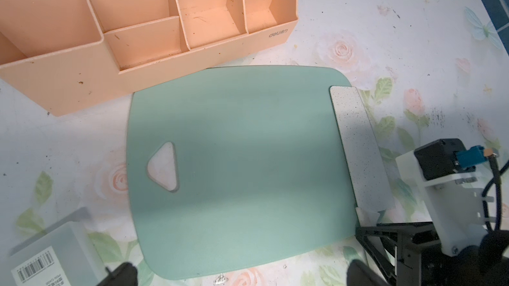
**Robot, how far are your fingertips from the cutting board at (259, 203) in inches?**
About 7.2 in

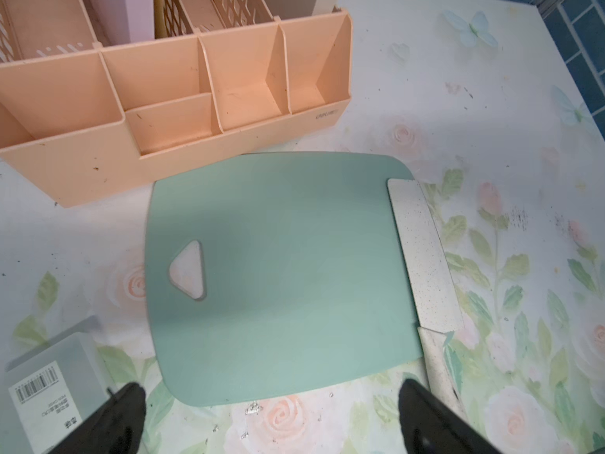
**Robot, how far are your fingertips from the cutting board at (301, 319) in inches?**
About 7.3 in

